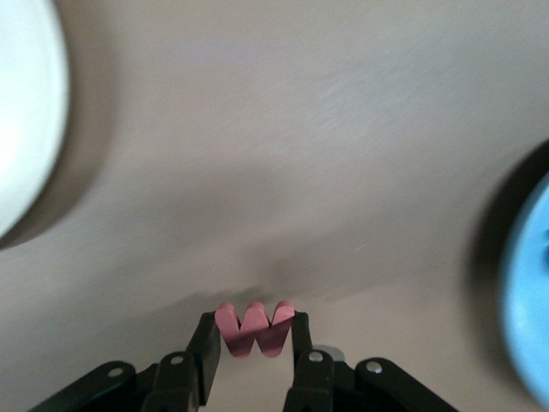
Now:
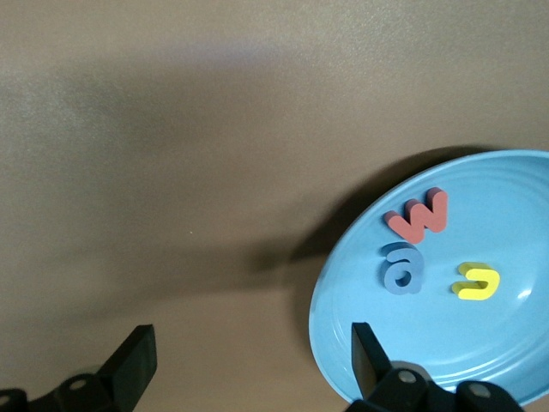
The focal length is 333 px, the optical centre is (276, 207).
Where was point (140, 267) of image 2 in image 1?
[312, 293]
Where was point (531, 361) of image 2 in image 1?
out of view
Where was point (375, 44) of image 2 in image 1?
[508, 39]
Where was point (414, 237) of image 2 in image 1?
out of view
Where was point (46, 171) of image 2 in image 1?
[222, 205]
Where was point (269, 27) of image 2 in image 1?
[418, 41]
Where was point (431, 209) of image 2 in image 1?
out of view
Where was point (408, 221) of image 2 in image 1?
out of view
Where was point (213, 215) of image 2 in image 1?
[382, 222]
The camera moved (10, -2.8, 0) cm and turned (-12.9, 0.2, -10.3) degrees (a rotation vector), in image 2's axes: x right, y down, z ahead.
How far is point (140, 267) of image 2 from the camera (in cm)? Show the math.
Same point in image 1: (312, 293)
Lens distortion: small
Without the rotation = (312, 293) rotated by (12.9, -0.2, 10.3) degrees = (301, 221)
Disparity in x = 301 − 140 = 161 px
Pixels from centre = 301 − 276 = 25 px
Depth = (focal length × move right − pixels from centre × move ahead) ÷ disparity = (333 × 10 − 25 × 0) ÷ 161 = (3330 − 0) ÷ 161 = 3330 ÷ 161 = 20.7 cm
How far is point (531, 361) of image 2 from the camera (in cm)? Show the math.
Same point in image 1: out of view, so can't triangulate
Estimated depth ≈ 23.1 cm
